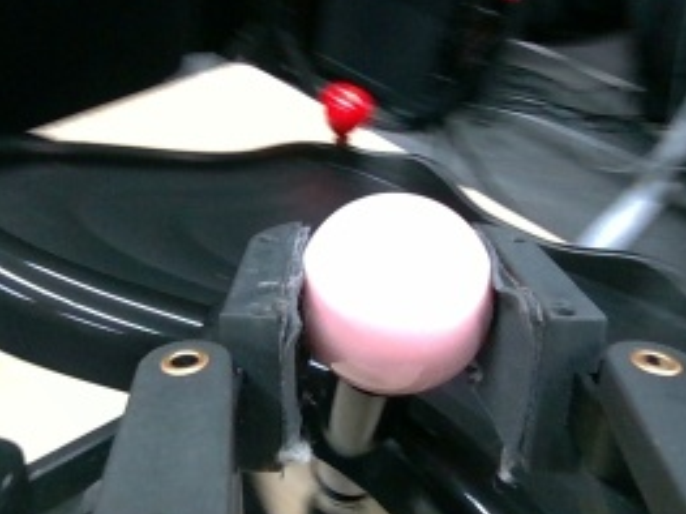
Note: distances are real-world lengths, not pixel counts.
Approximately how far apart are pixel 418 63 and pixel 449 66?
0.153m

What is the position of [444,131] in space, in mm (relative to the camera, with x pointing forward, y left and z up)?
(1814, -327, 403)

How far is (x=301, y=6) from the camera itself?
1.567m

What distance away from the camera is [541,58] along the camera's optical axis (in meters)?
2.132

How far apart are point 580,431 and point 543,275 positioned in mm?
23

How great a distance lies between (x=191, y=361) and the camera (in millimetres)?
71

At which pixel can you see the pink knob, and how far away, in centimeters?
[400,290], 8.2 centimeters

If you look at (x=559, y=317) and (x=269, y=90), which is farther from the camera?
(x=269, y=90)

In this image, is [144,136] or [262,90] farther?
[262,90]

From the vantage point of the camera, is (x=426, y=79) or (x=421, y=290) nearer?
(x=421, y=290)

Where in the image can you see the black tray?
(110, 238)

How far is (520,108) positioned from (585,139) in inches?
9.74

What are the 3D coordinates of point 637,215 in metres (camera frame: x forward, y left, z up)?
(1.580, -0.823, 0.117)

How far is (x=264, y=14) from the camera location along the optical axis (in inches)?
57.40

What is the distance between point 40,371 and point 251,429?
322mm

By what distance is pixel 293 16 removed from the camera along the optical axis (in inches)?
61.09

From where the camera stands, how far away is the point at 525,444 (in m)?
0.080

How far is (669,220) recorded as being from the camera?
1.630 m

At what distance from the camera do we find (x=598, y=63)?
2029 mm
